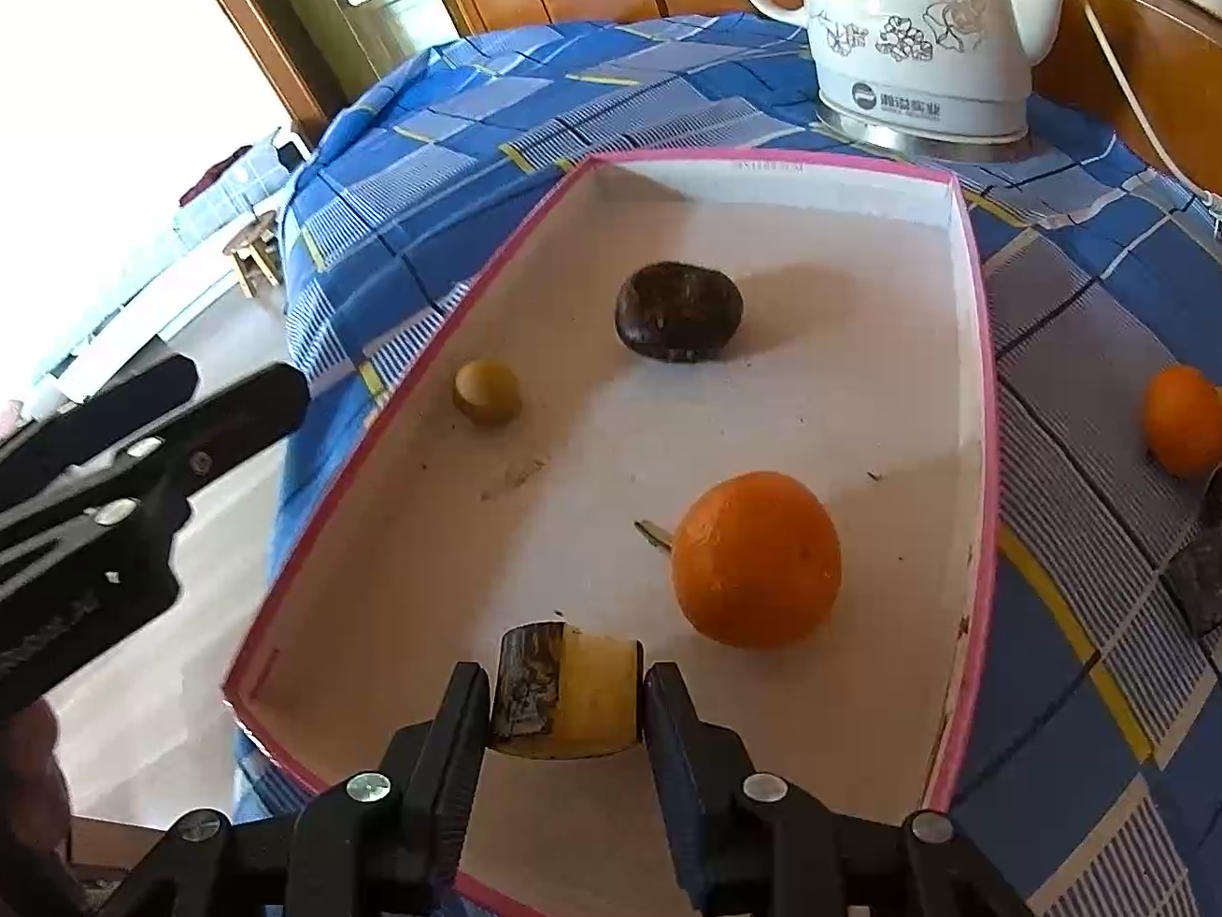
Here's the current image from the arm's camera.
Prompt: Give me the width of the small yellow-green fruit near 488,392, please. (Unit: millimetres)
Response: 24 millimetres.

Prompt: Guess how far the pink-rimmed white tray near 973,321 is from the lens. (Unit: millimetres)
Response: 140 millimetres.

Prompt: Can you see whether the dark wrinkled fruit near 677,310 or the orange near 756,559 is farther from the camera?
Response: The dark wrinkled fruit.

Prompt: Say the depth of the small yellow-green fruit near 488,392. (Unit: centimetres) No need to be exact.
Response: 19 centimetres.

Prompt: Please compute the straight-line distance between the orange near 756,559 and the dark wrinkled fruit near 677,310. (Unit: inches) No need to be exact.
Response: 4 inches.

